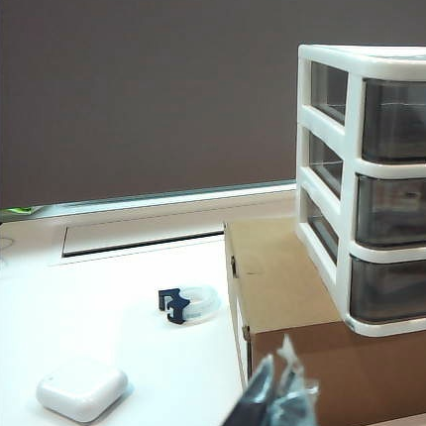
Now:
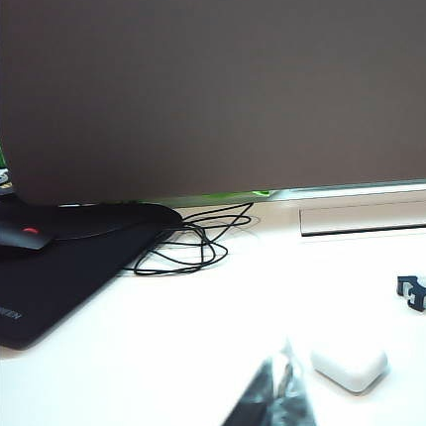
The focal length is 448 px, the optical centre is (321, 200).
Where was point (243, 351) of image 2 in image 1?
out of view
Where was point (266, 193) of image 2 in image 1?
[28, 210]
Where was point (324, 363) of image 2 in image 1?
[53, 397]
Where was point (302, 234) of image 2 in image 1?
[64, 254]
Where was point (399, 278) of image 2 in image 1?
[160, 293]
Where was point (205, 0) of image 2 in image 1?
out of view
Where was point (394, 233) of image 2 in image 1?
[171, 245]
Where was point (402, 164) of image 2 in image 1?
[187, 174]
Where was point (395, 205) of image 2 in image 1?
[179, 216]
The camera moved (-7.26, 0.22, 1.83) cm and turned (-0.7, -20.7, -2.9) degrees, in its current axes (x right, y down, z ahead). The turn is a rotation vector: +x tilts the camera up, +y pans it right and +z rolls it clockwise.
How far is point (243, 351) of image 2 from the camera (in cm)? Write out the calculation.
Match in image 1: out of view, so can't triangulate
Estimated depth ≈ 37.9 cm
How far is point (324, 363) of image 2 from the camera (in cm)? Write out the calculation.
Match in image 1: (53, 397)
Lens distortion: small
Without the rotation = (53, 397) rotated by (0.7, 20.7, 2.9) degrees = (233, 357)
Parallax in x = 233 − 324 = -91 px
Pixels from centre = 233 − 321 = -88 px
Depth = (focal length × move right − pixels from centre × move ahead) ÷ parallax = (448 × (-7.26) − (-88) × 1.83) ÷ (-91) = (-3252.48 − (-161.04)) ÷ (-91) = -3091.44 ÷ (-91) = 34.0 cm
